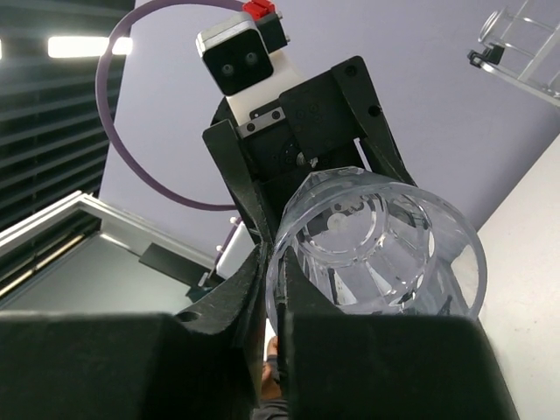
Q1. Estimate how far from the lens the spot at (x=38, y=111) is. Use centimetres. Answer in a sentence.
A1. The range from the camera to the spot at (x=38, y=111) is 243.4 centimetres.

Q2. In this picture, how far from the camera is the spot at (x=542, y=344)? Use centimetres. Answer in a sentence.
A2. The spot at (x=542, y=344) sits 46.3 centimetres from the camera.

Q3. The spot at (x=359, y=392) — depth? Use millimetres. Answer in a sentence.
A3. The distance between the lens and the spot at (x=359, y=392) is 29 millimetres.

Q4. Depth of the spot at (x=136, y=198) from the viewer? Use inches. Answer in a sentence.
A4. Looking through the camera, the spot at (x=136, y=198) is about 35.6 inches away.

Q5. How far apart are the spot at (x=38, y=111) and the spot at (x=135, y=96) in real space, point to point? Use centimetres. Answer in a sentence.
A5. Between the spot at (x=38, y=111) and the spot at (x=135, y=96), the distance is 222.8 centimetres.

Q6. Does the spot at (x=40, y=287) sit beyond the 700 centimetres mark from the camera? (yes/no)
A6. No.

